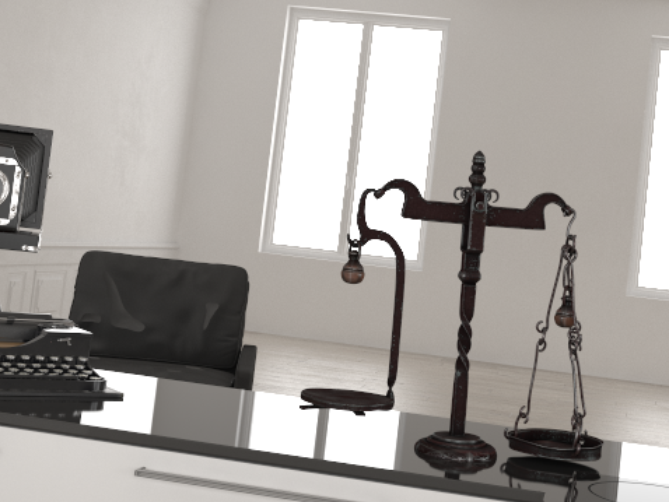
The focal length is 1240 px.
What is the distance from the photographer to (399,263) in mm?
1961

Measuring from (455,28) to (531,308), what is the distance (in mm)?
2962

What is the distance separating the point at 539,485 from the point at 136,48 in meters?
10.1

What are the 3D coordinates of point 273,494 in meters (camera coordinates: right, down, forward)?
(-0.09, 0.34, 1.80)

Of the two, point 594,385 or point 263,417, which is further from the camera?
point 594,385

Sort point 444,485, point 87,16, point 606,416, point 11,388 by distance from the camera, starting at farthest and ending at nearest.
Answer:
1. point 87,16
2. point 606,416
3. point 11,388
4. point 444,485

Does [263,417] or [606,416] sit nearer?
[263,417]

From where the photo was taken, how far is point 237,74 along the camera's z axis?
42.9ft

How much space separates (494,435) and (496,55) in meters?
10.6

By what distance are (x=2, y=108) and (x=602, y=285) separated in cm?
614

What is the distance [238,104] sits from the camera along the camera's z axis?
13080mm

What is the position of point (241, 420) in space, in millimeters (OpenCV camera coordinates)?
(-153, 278, 2091)

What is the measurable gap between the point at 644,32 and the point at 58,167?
5.91 meters

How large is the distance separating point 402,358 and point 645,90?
3612 mm

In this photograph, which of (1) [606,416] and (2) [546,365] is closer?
(1) [606,416]

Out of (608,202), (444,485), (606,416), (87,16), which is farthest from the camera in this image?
(608,202)

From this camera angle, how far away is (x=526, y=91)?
1243 centimetres

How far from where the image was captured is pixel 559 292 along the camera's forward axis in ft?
40.6

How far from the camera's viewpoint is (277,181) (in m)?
13.1

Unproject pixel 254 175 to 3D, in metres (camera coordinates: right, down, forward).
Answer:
(-0.84, -0.80, 13.04)

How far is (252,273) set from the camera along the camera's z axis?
13.0 metres

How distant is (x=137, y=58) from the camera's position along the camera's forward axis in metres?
11.5

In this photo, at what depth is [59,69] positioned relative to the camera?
998cm
